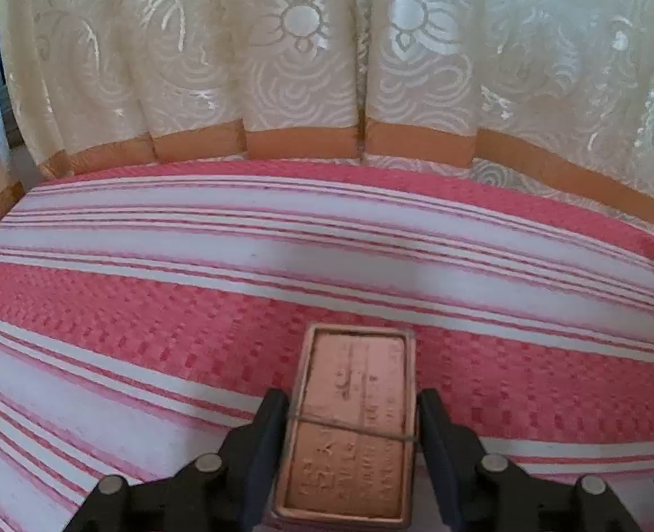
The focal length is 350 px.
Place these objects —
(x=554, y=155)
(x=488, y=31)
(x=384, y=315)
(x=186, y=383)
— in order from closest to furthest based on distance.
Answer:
1. (x=186, y=383)
2. (x=384, y=315)
3. (x=488, y=31)
4. (x=554, y=155)

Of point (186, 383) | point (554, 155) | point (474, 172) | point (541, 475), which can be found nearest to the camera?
point (541, 475)

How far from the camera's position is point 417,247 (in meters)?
0.198

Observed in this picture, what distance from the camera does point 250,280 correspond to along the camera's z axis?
0.581 feet

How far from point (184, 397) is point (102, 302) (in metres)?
0.087

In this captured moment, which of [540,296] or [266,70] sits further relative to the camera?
[266,70]

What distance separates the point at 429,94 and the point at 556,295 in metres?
0.161

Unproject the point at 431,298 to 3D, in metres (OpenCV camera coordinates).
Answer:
(0.053, 0.016, 0.168)

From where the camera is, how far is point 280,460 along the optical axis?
0.303 ft

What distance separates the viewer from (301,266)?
185 mm

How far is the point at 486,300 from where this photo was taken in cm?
16.8

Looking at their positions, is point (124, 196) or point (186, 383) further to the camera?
point (124, 196)

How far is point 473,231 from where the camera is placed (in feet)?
0.700

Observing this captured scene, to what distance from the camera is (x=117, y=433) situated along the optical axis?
0.112 metres

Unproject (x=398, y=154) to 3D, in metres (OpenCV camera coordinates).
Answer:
(0.056, -0.090, 0.263)

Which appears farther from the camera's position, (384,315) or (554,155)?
(554,155)

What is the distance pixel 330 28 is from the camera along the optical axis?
19.5 centimetres

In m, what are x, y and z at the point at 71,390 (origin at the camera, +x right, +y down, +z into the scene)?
(-0.126, 0.054, 0.125)

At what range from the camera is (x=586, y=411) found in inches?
4.59

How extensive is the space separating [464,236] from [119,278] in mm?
216

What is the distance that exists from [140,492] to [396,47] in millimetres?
261

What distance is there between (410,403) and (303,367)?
0.126 feet

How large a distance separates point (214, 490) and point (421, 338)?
0.112 m
